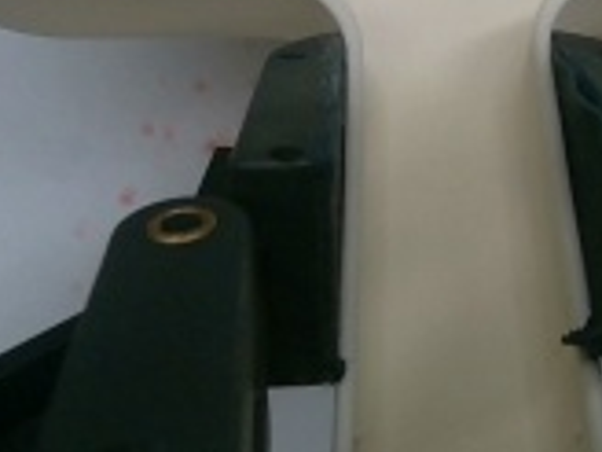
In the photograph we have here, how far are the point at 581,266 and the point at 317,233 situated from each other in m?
0.033

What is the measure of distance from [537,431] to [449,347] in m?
0.014

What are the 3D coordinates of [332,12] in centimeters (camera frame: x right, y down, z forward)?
(0.4, -2.6, 9.5)

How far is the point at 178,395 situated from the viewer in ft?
0.172

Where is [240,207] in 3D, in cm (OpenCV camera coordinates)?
(-0.5, -0.2, 7.2)

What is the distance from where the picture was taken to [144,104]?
0.200 m

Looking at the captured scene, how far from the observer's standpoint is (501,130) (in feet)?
0.326

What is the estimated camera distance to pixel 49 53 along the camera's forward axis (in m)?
0.210

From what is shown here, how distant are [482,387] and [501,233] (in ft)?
0.061

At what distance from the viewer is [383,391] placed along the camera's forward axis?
0.094 m

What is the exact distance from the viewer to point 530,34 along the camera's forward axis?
0.094m

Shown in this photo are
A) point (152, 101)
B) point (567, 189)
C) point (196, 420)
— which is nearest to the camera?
point (196, 420)

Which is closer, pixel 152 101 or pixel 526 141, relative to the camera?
pixel 526 141

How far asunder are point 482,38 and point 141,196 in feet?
0.357

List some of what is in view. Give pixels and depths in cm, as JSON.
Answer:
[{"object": "dustpan handle", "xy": [457, 266], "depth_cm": 9.6}]

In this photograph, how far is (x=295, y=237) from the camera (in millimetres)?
73

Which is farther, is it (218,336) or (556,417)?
(556,417)

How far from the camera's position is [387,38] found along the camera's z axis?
0.106 metres
